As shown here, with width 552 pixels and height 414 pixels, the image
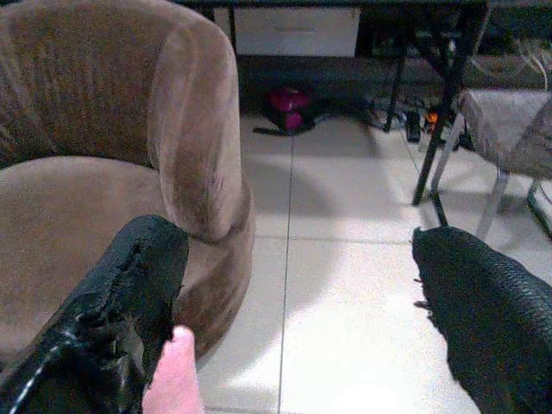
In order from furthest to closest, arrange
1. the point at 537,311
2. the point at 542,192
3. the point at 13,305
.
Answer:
1. the point at 542,192
2. the point at 13,305
3. the point at 537,311

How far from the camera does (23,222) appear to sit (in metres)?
0.69

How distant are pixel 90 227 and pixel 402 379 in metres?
0.79

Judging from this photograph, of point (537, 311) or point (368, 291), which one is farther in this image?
point (368, 291)

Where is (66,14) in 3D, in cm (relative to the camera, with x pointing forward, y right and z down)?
(83.0, -49.4, -44.8)

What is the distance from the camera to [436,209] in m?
1.29

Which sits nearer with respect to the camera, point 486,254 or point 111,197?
point 486,254

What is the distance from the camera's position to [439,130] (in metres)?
1.14

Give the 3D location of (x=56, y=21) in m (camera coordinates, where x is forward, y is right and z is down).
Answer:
(0.832, -0.520, -0.432)

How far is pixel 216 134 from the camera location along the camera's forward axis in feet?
1.94

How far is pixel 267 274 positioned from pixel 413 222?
1.880 feet

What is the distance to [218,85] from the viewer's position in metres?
0.63

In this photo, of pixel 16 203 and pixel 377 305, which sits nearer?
pixel 16 203

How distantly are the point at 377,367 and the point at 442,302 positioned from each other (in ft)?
2.90

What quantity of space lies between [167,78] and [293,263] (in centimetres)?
67.0

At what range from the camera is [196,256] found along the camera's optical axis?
26.16 inches

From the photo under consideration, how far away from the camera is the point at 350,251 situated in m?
1.15

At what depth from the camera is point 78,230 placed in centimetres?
67.9

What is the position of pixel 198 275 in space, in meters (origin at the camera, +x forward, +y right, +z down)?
(0.647, -0.141, 0.136)

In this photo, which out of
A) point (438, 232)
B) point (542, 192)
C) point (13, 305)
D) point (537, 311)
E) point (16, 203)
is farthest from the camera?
point (542, 192)

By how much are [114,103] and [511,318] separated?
35.99 inches

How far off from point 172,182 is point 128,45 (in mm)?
395

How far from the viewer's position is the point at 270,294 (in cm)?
102.4
